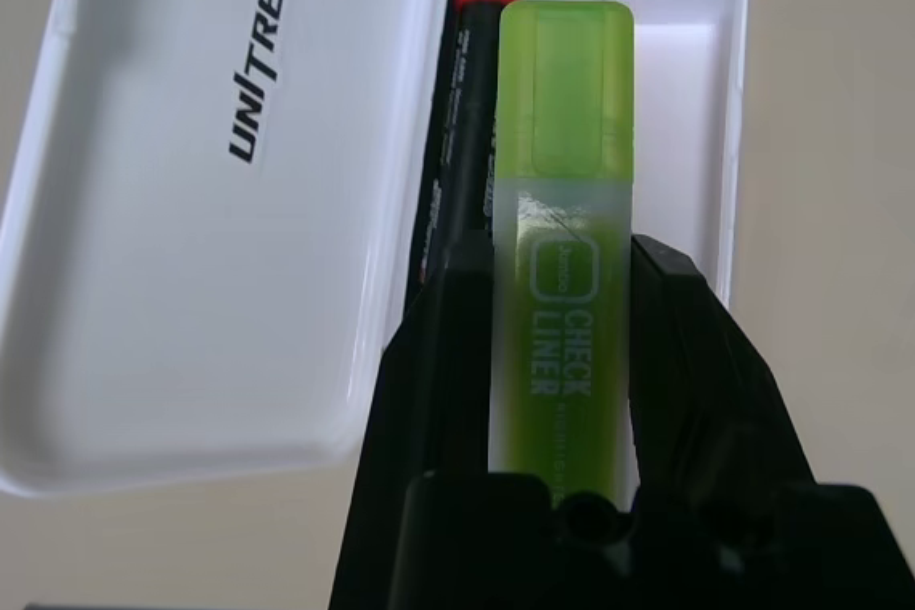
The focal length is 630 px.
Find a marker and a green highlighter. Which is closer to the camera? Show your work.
Marker: at (461, 190), depth ≈ 17.6 cm
Green highlighter: at (565, 108), depth ≈ 10.7 cm
Depths: 10.7 < 17.6
Closer: green highlighter
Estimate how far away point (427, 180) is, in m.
0.180
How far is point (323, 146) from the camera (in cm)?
16.9
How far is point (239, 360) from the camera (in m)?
0.151
